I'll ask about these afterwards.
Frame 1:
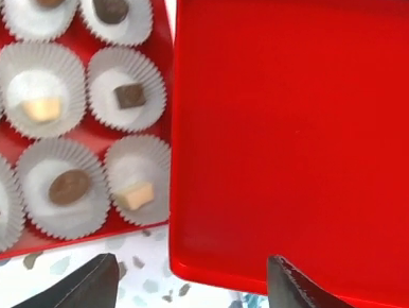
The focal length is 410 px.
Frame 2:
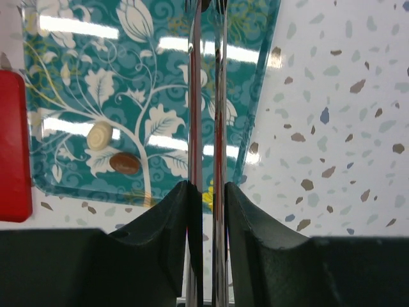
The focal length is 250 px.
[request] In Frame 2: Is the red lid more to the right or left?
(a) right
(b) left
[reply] (b) left
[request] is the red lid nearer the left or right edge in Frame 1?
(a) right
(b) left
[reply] (a) right
